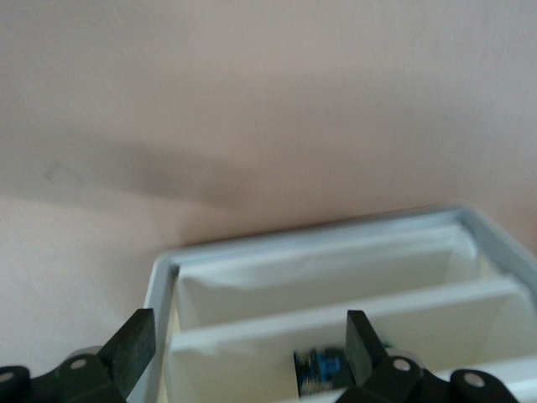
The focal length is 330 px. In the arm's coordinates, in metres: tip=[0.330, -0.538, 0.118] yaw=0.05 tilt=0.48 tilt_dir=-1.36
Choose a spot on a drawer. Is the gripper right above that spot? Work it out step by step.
Drawer: at (336, 332)
Going straight down, the gripper lands at: (244, 198)
Error right in the image ≈ 0.061 m
Error up in the image ≈ -0.066 m
Image right, in the arm's axes = (cos(yaw), sin(yaw)) = (cos(0.05), sin(0.05)) = (0.999, 0.050)
Image up, in the arm's axes = (-sin(yaw), cos(yaw)) = (-0.050, 0.999)
Move = error right × image right + error up × image up = 0.061 × (0.999, 0.050) + (-0.066) × (-0.050, 0.999) = (0.064, -0.063) m
New position = tip + move = (0.330, -0.538) + (0.064, -0.063) = (0.394, -0.601) m
Length of the move = √(0.064² + (-0.063)²) = 0.090 m
Lined up (within 0.02 m)? 0.090 ≥ 0.02, so no
